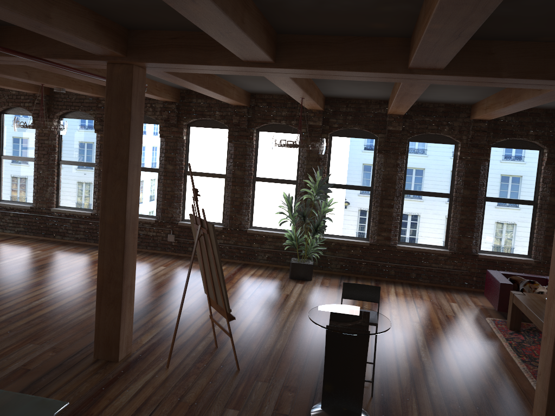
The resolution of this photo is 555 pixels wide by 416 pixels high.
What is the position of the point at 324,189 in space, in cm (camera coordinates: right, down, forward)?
(93, 7, 945)

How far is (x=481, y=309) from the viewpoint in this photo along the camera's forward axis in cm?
781

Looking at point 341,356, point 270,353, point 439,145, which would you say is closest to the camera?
point 341,356

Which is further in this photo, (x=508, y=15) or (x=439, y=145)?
(x=439, y=145)

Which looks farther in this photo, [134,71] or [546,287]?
[546,287]

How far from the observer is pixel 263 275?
8866 millimetres

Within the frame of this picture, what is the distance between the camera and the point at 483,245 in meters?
8.98

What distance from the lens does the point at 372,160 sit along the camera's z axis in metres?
9.28

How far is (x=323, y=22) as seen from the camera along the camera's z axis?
3863 millimetres

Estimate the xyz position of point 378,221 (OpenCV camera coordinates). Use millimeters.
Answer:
(1925, 686, 9141)

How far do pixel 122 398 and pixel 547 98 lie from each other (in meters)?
5.34

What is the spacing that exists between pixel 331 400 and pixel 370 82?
4323 mm

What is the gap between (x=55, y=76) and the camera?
811 cm

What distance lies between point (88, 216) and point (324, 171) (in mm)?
5150

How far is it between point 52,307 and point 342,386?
424cm

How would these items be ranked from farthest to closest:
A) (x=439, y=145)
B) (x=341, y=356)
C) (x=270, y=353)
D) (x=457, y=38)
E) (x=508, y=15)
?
(x=439, y=145), (x=270, y=353), (x=341, y=356), (x=508, y=15), (x=457, y=38)

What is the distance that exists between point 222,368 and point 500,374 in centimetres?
313

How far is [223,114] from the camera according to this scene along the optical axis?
954 centimetres

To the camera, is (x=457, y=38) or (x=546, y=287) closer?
(x=457, y=38)

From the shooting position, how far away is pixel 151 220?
32.8 feet

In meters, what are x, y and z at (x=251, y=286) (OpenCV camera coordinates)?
(-0.43, 1.70, 8.09)

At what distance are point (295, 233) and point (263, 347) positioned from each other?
3.45m

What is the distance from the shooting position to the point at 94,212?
1031cm
